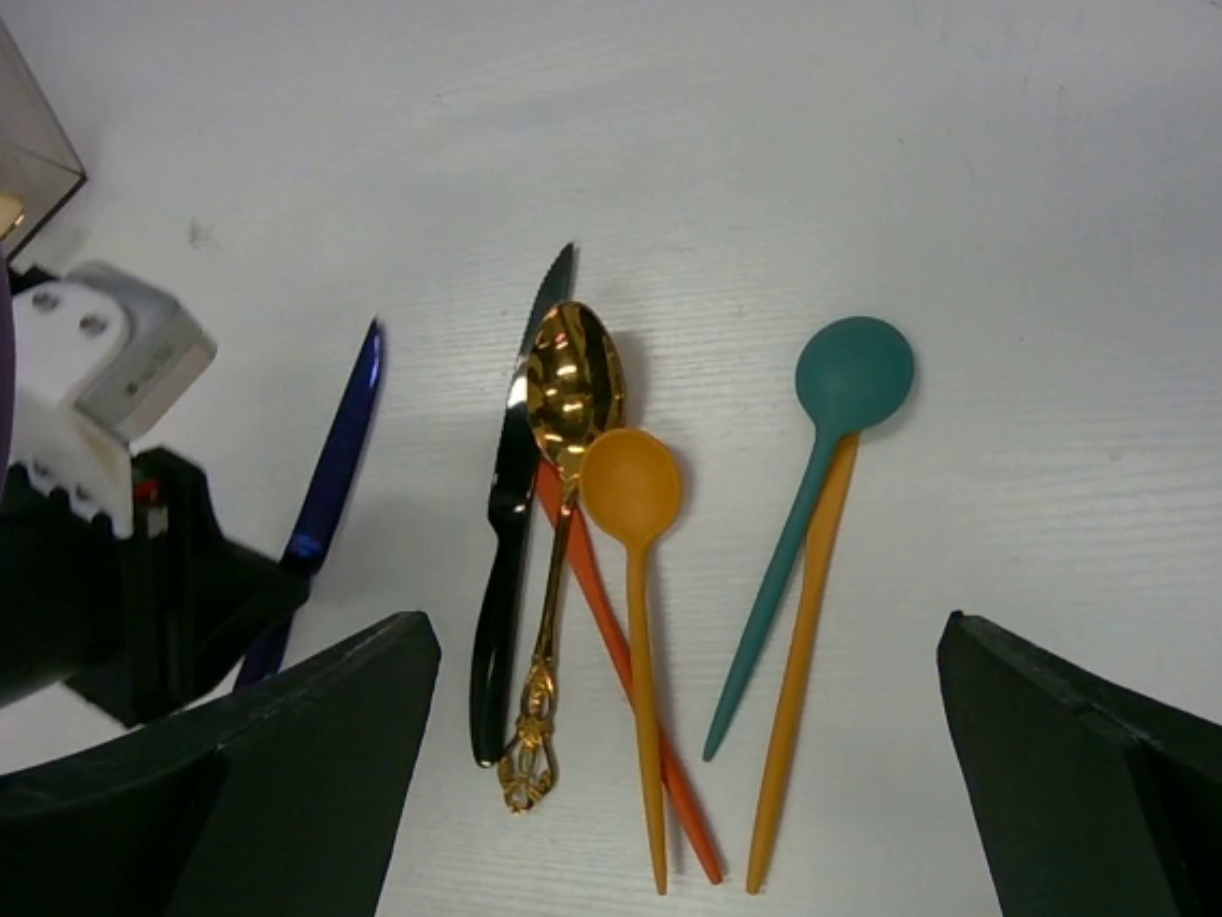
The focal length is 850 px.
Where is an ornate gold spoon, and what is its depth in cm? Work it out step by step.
Location: (575, 392)
Edges: (545, 795), (582, 306)
Size in pixels = √((582 − 545)² + (795 − 306)²) = 490 px
Actual size ≈ 19.3 cm
Distance = focal length × actual size / size in pixels = 850 × 19.3 / 490 = 33.5 cm
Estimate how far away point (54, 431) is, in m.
0.23
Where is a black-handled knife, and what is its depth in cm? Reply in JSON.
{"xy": [519, 457], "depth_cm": 34.7}
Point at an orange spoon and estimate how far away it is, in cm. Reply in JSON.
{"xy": [633, 494], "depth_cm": 32.4}
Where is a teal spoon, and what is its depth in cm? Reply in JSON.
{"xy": [853, 377], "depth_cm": 30.1}
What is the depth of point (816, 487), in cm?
30.7
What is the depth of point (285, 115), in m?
0.39
